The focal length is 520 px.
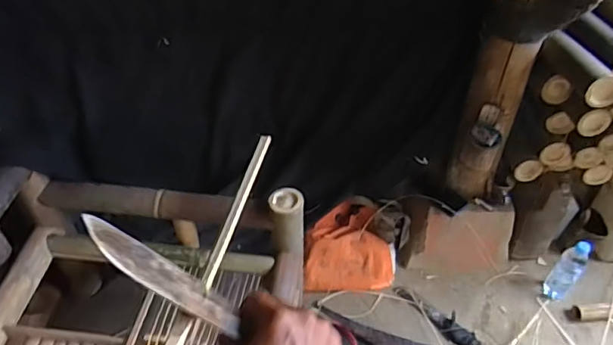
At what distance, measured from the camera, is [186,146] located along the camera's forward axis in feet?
4.828

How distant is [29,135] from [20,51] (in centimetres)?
22.8

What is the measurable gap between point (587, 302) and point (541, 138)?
0.497m

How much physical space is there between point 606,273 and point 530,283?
0.216m

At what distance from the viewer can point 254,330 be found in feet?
1.404

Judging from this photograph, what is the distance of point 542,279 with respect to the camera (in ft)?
4.839

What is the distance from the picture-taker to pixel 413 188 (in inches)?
60.44

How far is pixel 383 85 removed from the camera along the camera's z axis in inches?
55.77

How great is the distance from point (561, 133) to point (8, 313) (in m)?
1.319

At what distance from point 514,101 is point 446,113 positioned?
0.247 metres

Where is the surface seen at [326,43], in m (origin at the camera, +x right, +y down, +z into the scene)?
(0.059, -0.379, 1.512)

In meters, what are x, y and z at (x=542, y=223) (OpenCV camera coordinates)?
(0.625, 0.135, 1.361)

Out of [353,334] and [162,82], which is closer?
[353,334]

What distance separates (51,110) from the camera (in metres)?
1.432

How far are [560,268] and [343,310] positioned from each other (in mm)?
597

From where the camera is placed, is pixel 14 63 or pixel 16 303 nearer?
pixel 16 303

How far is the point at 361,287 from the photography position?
56.26 inches

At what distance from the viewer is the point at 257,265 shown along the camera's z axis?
3.895 feet

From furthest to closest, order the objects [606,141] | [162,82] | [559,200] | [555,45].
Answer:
[162,82] > [559,200] > [606,141] > [555,45]

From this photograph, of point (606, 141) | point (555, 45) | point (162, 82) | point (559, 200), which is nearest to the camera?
point (555, 45)

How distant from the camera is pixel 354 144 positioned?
1492mm

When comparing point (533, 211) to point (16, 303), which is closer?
point (16, 303)

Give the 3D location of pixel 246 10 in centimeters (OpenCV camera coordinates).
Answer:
(-17.4, -47.1, 149.4)
